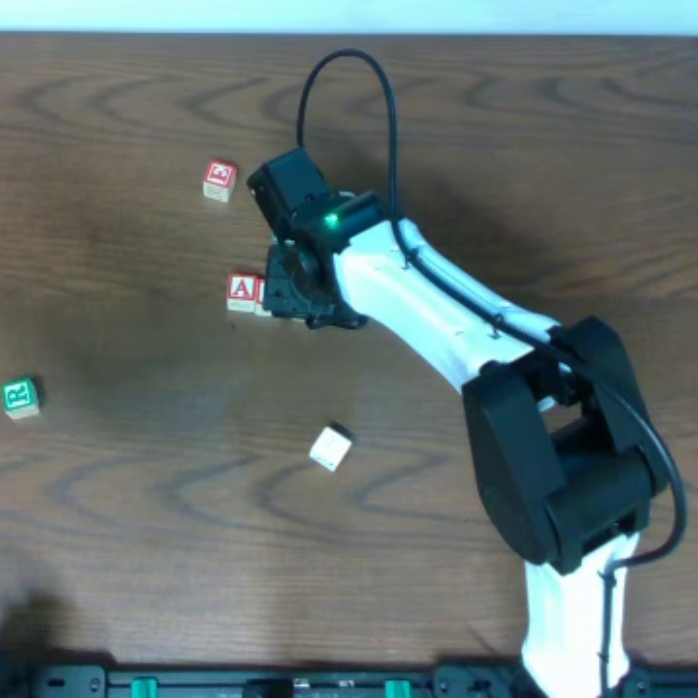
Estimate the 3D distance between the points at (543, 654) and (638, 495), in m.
0.195
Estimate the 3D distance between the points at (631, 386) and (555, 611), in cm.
17.9
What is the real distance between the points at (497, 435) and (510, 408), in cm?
1.7
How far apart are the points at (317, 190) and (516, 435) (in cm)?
30.8
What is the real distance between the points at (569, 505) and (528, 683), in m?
0.264
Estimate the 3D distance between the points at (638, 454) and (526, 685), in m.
0.282
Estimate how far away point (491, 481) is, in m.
0.528
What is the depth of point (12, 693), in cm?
69.4
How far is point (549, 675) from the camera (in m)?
0.657
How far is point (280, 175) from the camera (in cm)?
72.2
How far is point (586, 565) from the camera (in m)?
0.543
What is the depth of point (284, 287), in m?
0.838
